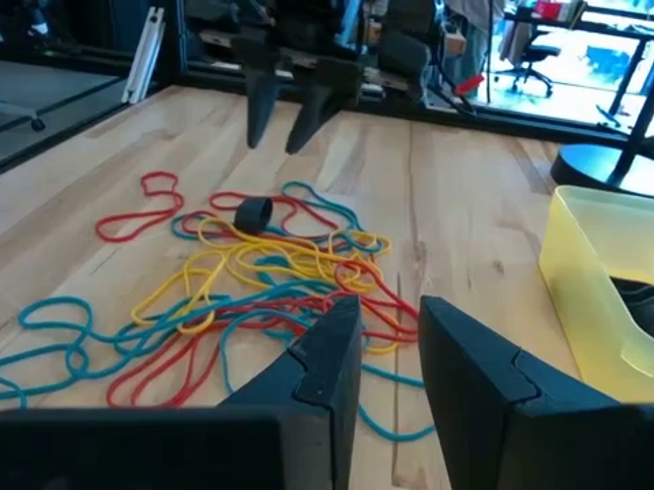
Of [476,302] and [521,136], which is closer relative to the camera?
[476,302]

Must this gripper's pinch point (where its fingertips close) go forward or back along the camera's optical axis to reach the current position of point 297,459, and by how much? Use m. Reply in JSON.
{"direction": "back", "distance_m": 0.070}

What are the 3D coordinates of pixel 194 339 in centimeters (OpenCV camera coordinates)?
(-7.9, 5.6, 27.1)

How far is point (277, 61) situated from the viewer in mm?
343

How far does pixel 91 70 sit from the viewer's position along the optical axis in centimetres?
73.0

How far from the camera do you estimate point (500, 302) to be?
32.5 cm

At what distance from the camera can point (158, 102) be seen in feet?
2.066

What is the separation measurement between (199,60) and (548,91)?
150.51 inches

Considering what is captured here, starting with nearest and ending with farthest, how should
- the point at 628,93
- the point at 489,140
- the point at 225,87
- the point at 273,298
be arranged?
the point at 273,298
the point at 489,140
the point at 225,87
the point at 628,93

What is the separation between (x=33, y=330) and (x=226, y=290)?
0.367 ft

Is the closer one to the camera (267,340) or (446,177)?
(267,340)

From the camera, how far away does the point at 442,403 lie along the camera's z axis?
87 mm

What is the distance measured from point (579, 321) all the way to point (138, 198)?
0.365 meters

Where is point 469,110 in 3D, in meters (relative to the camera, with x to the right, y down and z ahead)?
(0.220, -0.207, 0.673)

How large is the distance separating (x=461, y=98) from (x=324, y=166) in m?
0.326

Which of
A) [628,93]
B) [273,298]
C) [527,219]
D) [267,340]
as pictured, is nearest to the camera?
[267,340]

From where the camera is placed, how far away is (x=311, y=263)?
0.342 metres

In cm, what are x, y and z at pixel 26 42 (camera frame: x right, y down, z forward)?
(-46.8, -31.6, 72.0)

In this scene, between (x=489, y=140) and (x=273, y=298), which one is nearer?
(x=273, y=298)

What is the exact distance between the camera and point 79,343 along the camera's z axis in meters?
0.262

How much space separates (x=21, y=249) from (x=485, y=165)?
0.482 m

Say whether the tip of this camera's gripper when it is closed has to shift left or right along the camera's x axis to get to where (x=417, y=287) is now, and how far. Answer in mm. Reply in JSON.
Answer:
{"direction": "right", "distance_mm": 50}

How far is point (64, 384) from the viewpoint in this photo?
0.239 metres

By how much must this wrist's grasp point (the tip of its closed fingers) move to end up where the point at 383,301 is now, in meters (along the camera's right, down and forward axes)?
(0.023, 0.022, 0.205)

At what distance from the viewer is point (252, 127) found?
0.336 metres

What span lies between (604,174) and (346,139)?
1.032 feet

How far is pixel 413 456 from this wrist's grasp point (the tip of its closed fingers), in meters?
0.145
